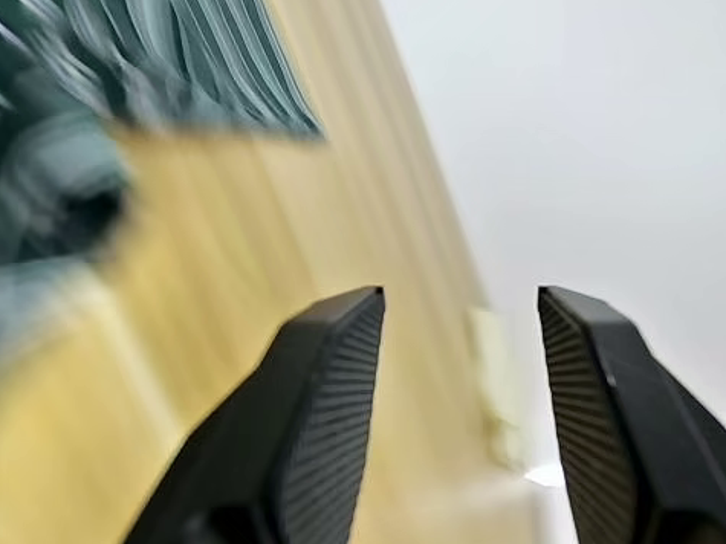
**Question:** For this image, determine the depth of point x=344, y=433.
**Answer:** About 7.3 centimeters.

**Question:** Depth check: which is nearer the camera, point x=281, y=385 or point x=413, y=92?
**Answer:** Going with point x=281, y=385.

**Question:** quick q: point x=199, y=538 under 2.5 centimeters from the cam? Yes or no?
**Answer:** no

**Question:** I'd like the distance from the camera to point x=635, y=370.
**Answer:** Point x=635, y=370 sits about 6.3 centimeters away.

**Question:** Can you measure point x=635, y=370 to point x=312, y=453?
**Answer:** Straight line: 4.6 centimeters.

